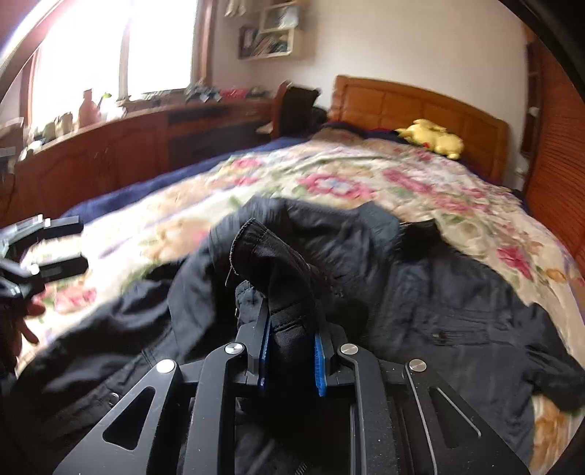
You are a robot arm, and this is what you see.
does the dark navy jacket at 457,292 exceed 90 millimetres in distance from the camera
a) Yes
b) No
a
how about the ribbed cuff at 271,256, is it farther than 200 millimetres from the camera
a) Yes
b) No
b
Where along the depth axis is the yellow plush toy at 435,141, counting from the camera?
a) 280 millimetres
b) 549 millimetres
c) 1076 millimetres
c
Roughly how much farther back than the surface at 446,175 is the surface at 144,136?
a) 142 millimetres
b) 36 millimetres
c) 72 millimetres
a
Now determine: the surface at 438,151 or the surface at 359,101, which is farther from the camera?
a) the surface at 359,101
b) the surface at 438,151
a
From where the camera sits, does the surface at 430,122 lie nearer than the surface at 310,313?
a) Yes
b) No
b
